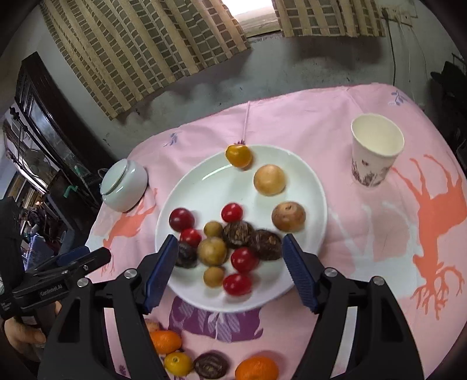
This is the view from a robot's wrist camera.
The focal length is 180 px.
Q: Using the camera axes x right, y down, z forward, what are the x, y, z coordinates of the pale green lidded jar in centimeters?
A: -24.4, -1.2, 35.7
